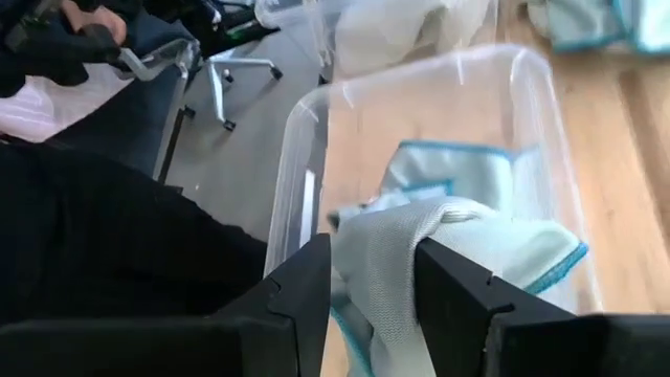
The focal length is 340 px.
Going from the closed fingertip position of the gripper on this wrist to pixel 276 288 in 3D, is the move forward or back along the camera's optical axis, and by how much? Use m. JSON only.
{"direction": "back", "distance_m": 0.042}

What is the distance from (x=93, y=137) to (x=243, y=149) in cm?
74.1

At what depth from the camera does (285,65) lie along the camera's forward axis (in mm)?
1914

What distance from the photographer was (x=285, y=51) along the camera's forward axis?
1.962 m

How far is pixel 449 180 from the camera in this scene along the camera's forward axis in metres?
0.310

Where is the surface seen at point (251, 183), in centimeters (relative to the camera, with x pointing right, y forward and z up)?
(-44.8, 168.2, 2.8)

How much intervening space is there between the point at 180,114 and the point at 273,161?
0.919 meters

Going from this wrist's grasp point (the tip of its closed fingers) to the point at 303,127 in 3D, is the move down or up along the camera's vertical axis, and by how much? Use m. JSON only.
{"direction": "up", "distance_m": 0.070}

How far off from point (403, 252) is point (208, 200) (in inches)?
71.56

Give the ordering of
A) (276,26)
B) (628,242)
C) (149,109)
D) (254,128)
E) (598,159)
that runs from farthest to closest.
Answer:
(149,109) → (254,128) → (276,26) → (598,159) → (628,242)

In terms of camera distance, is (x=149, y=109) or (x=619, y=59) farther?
(x=149, y=109)

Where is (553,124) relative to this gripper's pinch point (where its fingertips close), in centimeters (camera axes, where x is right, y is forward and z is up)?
(11.5, 9.1, 5.7)

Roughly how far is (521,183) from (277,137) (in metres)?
1.519

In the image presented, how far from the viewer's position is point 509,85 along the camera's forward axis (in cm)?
22.9

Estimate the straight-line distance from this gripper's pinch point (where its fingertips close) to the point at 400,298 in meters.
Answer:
0.018

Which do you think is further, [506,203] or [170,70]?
[170,70]

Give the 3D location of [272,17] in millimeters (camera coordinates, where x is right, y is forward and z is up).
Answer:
(-72, 349, 178)

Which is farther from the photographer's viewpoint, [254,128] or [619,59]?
[254,128]

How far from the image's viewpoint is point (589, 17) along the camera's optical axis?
318 millimetres

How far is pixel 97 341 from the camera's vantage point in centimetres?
3.5

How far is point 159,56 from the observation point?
1.609 metres

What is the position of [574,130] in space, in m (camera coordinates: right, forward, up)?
(0.226, 0.328, 0.058)

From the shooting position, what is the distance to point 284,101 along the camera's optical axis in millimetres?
1810

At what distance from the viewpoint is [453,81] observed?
9.74 inches

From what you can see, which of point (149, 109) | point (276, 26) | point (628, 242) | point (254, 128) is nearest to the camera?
point (628, 242)

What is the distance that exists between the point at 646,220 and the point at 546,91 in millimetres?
169

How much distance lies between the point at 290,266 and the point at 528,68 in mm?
210
